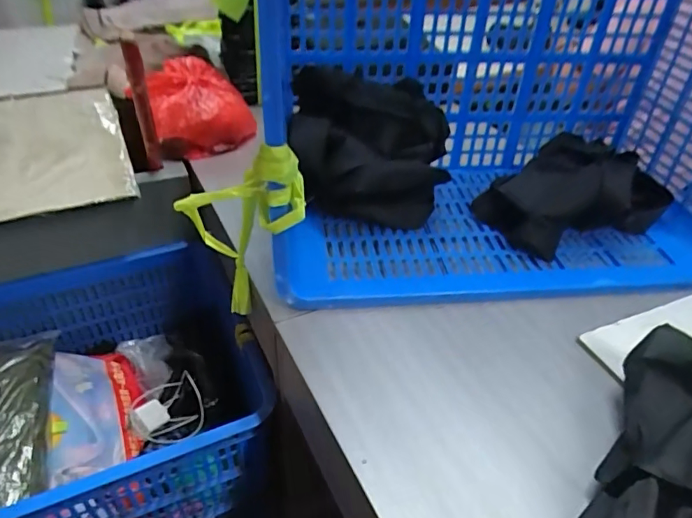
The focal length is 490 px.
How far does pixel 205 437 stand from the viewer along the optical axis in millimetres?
620

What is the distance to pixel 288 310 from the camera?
0.59 m

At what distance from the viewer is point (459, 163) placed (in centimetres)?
84.2

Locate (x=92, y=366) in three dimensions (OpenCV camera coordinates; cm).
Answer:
(-44.5, 18.9, 87.1)

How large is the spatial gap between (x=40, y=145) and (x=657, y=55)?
3.274 ft

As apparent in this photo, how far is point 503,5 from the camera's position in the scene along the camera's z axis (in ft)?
2.28

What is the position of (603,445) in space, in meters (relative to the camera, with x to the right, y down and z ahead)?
(0.243, 0.176, 0.468)

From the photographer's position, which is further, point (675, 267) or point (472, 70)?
point (472, 70)

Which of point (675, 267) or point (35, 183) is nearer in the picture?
point (675, 267)

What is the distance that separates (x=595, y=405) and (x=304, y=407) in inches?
13.38

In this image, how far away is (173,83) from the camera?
900 mm

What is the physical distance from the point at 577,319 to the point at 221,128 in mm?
624

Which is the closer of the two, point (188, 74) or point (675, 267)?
point (675, 267)

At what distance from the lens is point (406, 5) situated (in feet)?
2.33

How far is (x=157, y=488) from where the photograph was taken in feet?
2.15

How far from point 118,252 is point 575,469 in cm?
71.9

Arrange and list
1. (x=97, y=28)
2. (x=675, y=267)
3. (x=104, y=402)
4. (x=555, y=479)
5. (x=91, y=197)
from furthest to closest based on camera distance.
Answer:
(x=97, y=28) → (x=104, y=402) → (x=91, y=197) → (x=675, y=267) → (x=555, y=479)

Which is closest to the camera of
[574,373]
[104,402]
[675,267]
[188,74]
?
[574,373]

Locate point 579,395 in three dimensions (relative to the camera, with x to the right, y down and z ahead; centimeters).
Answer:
(24.0, 14.0, 50.9)

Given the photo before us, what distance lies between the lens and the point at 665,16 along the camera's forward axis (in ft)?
2.36

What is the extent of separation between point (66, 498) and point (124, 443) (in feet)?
0.75

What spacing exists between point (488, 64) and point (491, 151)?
141 mm

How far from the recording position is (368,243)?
68.8cm
